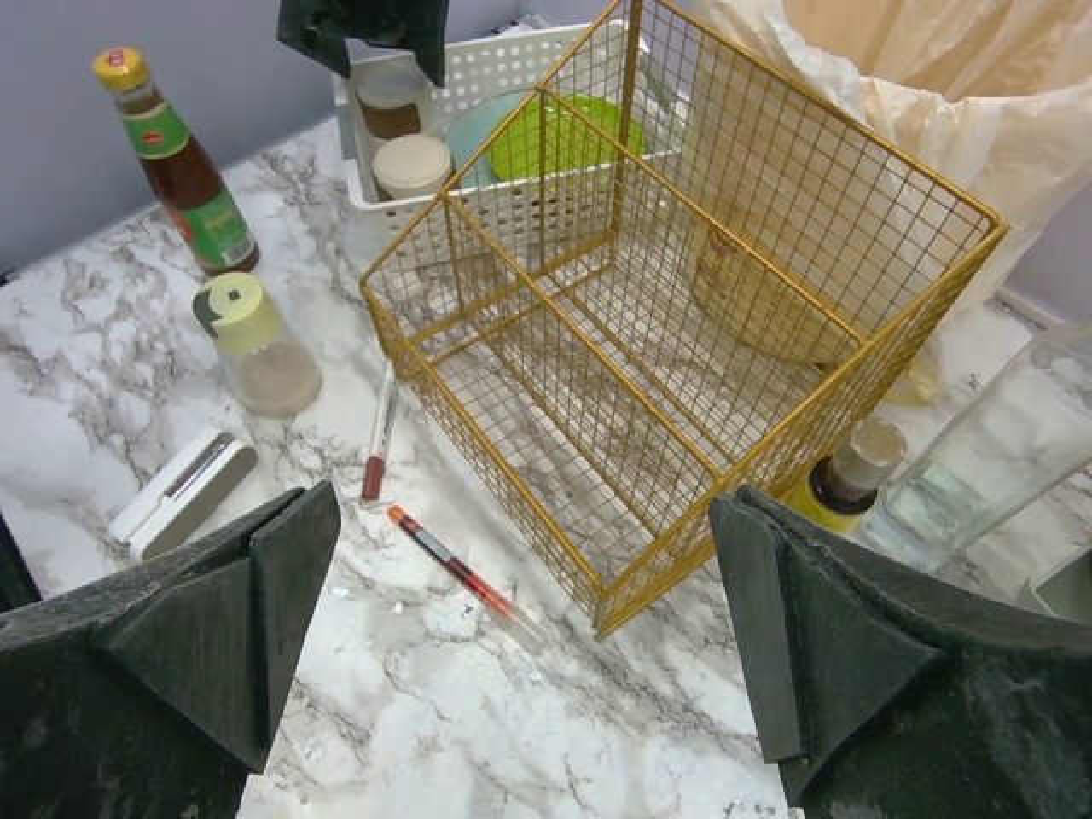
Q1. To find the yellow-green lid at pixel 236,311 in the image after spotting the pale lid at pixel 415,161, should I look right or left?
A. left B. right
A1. A. left

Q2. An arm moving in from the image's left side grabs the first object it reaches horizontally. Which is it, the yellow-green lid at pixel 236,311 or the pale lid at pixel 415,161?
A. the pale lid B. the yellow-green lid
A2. B. the yellow-green lid

